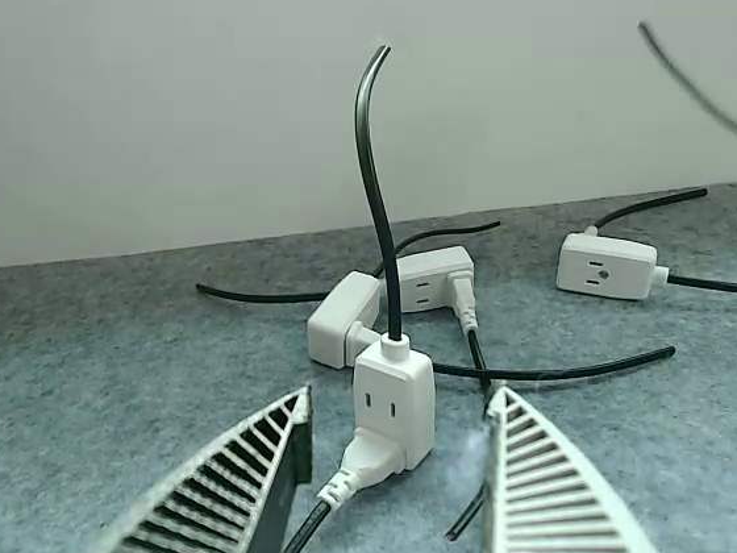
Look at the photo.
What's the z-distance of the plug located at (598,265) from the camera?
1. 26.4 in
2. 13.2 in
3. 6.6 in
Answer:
2
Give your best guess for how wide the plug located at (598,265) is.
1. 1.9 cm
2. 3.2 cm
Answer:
2
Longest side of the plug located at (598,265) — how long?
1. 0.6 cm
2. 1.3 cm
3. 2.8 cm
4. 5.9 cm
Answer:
4
